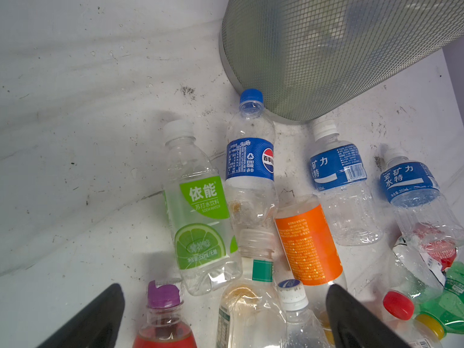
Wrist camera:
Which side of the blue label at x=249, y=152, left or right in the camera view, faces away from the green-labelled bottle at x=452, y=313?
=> Left
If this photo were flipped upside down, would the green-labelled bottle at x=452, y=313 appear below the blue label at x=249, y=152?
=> No
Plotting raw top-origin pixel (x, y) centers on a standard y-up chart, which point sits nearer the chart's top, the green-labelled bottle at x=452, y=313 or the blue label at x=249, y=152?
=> The green-labelled bottle
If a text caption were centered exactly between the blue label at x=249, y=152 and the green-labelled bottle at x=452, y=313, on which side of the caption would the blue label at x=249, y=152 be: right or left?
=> Left
